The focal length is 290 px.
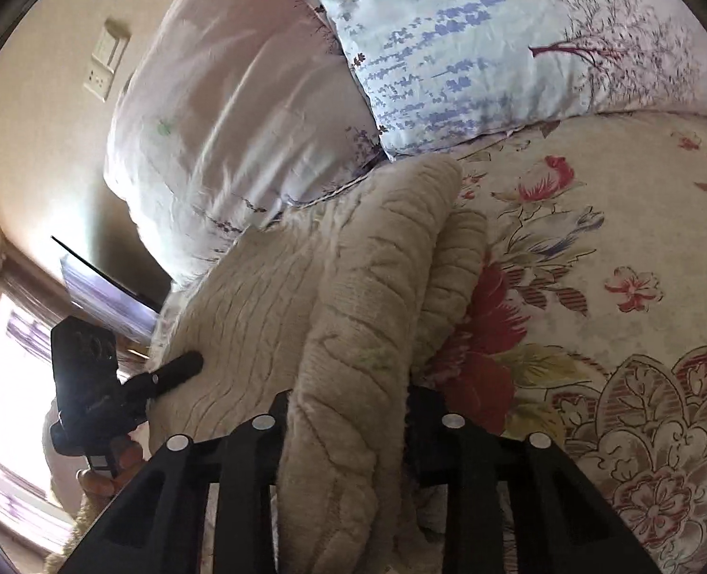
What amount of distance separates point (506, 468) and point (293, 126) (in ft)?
0.948

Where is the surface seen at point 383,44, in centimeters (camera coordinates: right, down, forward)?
(2.1, -18.0, 15.8)

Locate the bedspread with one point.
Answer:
(619,289)

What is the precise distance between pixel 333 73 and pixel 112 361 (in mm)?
353

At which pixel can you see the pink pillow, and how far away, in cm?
(227, 129), 24.2 cm

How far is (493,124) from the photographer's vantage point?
6.62 inches

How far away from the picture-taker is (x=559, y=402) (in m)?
0.085

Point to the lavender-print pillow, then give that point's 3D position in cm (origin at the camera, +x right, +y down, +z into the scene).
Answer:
(501, 63), at (9.2, -14.3, 12.5)

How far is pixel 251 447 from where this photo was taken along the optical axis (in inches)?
2.77

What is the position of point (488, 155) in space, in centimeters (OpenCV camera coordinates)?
(9.4, -9.3, 17.3)

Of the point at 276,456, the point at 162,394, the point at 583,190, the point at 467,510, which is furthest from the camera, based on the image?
the point at 162,394

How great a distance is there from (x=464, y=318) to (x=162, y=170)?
14.04 inches

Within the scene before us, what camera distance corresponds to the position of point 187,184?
0.939ft

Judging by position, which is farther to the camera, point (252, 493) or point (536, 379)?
point (536, 379)

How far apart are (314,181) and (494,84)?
7.61 inches

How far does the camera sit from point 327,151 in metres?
0.255

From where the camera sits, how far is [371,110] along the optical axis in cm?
23.4

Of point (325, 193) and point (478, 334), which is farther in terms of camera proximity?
point (325, 193)

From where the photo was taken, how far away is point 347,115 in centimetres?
23.5

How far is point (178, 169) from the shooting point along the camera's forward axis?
0.272 meters
